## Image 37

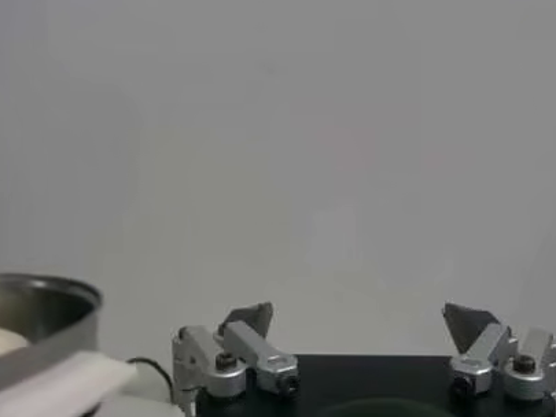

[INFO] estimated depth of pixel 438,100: 19 inches
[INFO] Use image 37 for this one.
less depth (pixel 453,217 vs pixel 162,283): Pixel 453,217
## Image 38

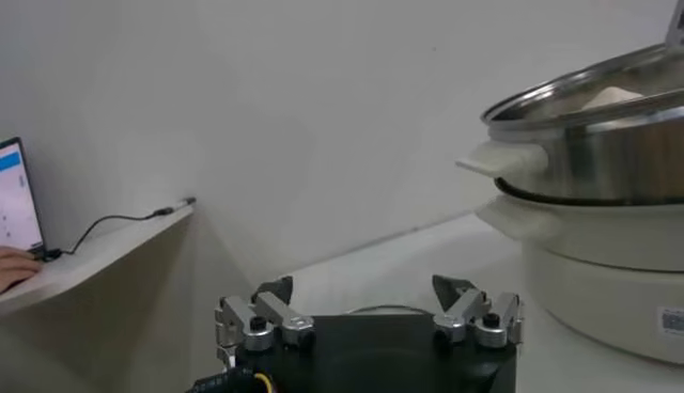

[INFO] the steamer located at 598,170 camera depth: 9 inches
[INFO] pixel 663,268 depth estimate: 9 inches
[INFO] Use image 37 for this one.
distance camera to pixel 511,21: 18 inches
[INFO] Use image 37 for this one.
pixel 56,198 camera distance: 29 inches
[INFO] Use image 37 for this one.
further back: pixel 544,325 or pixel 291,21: Pixel 291,21
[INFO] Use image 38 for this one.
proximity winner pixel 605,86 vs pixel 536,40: Pixel 605,86
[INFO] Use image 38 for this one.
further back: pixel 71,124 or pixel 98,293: Pixel 98,293
